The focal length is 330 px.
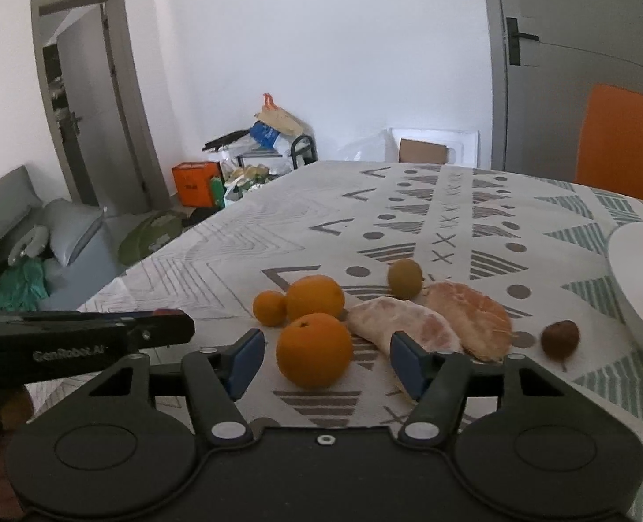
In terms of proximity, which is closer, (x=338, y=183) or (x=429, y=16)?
(x=338, y=183)

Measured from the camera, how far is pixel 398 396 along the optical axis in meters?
0.16

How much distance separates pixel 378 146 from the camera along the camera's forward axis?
59.56 inches

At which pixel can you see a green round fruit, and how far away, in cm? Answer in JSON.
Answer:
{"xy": [405, 278], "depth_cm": 22.0}

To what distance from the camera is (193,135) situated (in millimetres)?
2268

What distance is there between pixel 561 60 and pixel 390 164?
1.31 meters

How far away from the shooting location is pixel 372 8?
1260mm

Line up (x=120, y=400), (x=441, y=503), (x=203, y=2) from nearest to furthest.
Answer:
(x=441, y=503), (x=120, y=400), (x=203, y=2)

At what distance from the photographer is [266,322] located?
0.22 meters

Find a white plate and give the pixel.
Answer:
[634,283]

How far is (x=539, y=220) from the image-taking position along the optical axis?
277 mm

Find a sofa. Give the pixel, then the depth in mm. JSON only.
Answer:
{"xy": [85, 278], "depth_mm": 1224}

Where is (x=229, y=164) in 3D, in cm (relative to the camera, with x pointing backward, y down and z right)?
(-195.8, -60.9, -58.2)

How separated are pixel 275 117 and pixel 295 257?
5.525ft

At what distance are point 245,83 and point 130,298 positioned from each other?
6.455 ft

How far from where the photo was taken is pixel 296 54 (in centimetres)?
158.6

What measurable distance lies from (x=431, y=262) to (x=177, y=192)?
266.9 centimetres

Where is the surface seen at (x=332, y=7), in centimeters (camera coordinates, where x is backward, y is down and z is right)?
(-134.0, -131.6, 5.0)

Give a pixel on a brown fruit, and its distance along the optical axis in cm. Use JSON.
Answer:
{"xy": [560, 338], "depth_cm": 15.0}

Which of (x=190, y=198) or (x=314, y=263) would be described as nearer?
(x=314, y=263)

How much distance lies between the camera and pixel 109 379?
7.0 centimetres
